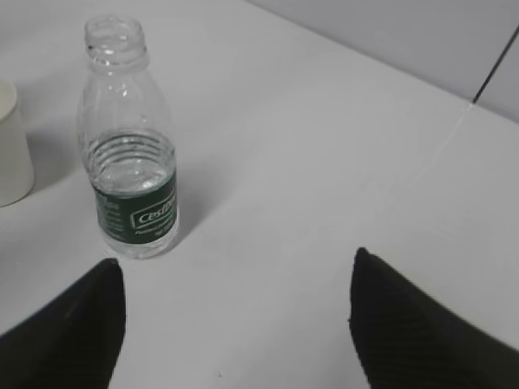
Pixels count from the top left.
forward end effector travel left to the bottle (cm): 13.7
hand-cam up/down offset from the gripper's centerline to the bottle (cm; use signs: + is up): 1.0
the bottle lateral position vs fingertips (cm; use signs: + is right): -6.2
